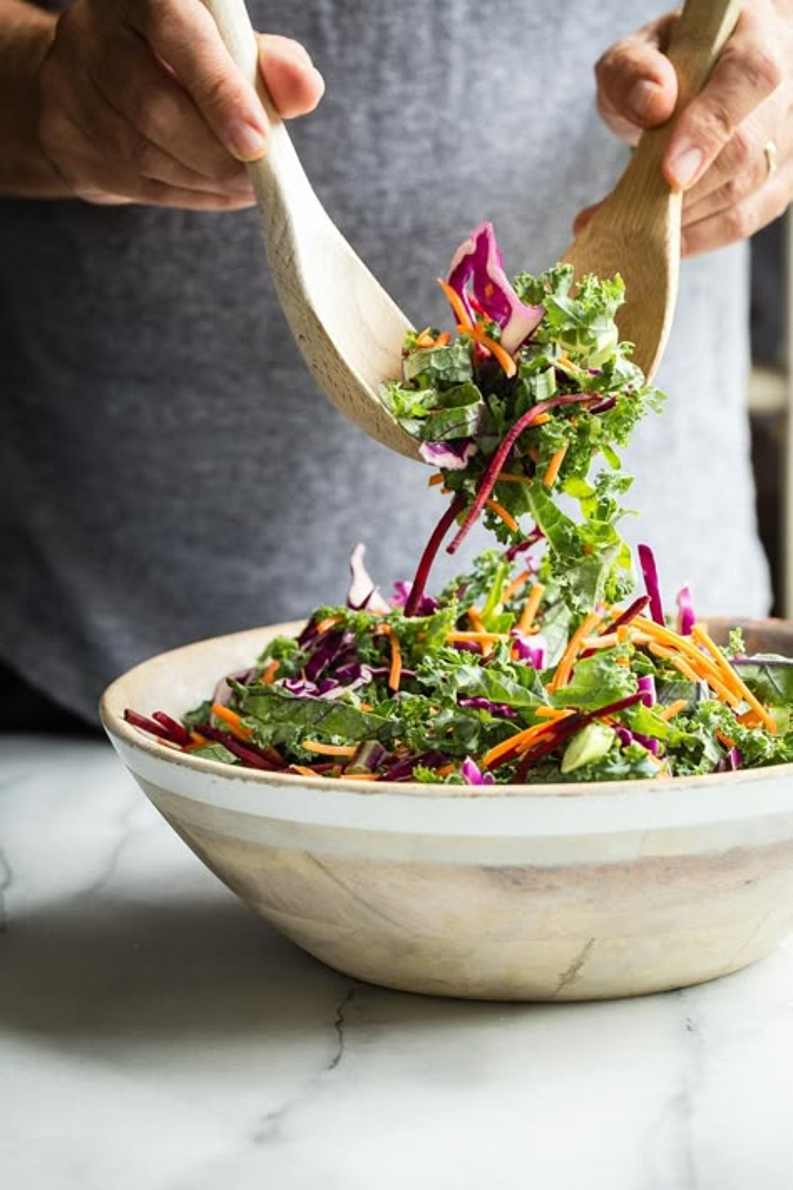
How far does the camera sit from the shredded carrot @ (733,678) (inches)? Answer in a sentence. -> Judging by eye, the shredded carrot @ (733,678) is 37.7 inches from the camera.
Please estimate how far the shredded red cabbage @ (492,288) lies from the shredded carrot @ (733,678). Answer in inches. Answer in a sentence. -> The 3D distance between the shredded red cabbage @ (492,288) and the shredded carrot @ (733,678) comes to 7.6 inches.
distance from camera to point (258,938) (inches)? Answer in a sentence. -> The distance between the camera and point (258,938) comes out to 38.9 inches.
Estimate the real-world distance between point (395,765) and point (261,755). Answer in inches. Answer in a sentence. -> The estimated distance from point (261,755) to point (395,765) is 2.6 inches.
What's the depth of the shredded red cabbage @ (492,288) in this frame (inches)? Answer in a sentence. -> The estimated depth of the shredded red cabbage @ (492,288) from the camera is 39.7 inches.
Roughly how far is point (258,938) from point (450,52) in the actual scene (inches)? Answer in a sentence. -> In the real scene, point (258,938) and point (450,52) are separated by 21.3 inches, point to point.
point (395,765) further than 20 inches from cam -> yes
